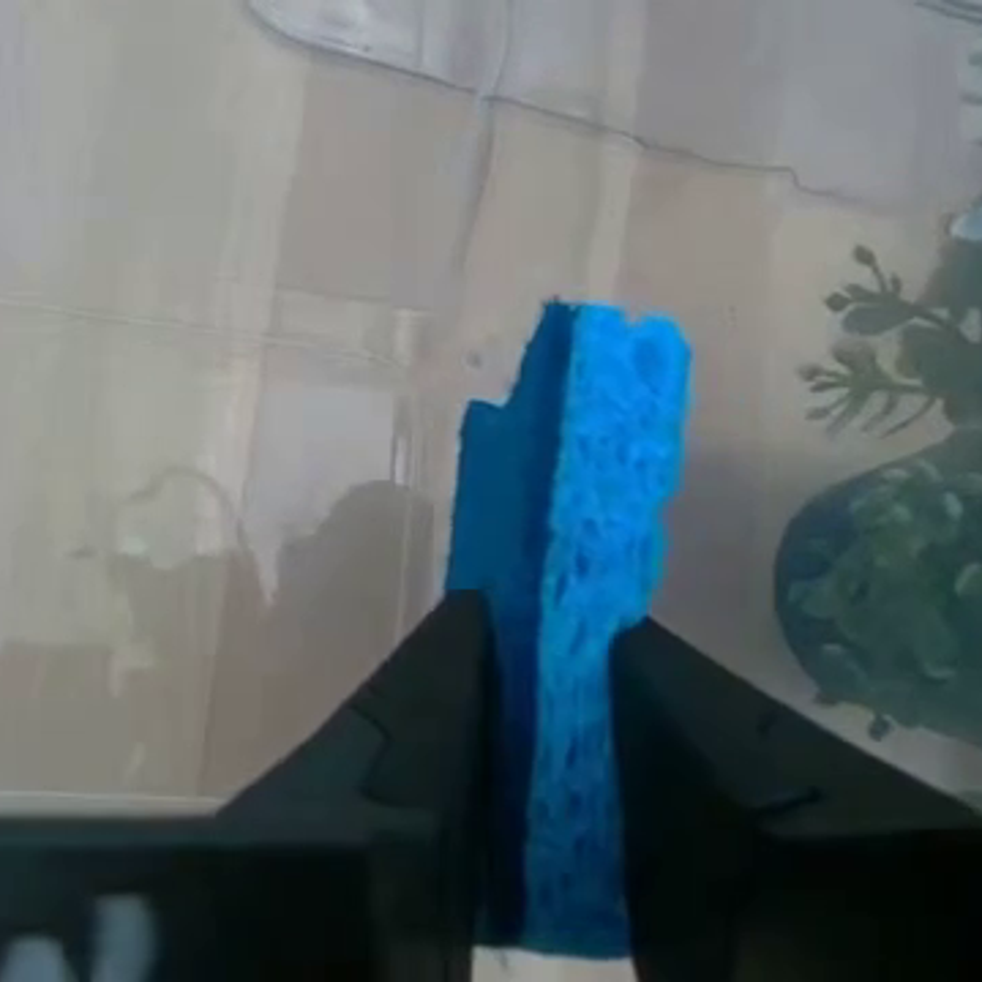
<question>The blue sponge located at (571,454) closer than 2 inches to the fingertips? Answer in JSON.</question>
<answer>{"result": true}</answer>
